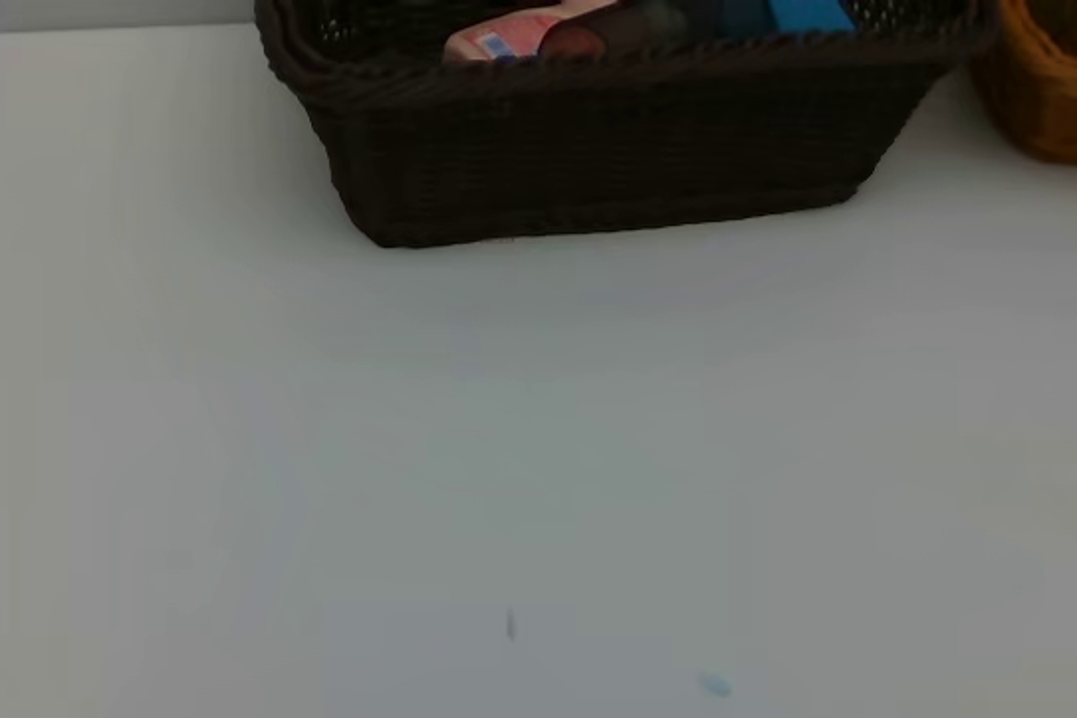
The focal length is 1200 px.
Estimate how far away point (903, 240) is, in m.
0.54
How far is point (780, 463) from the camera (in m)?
0.46
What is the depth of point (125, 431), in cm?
46.7
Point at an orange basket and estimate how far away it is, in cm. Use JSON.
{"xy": [1044, 100], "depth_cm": 54.7}
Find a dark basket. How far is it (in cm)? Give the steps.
Pixel: (609, 149)
Opposite edges: (310, 123), (905, 123)
Span in the image = 905 − 310 = 595 px
Actual span ≈ 24.7 cm
Depth = focal length × actual span / span in the image = 1200 × 24.7 / 595 = 49.8 cm
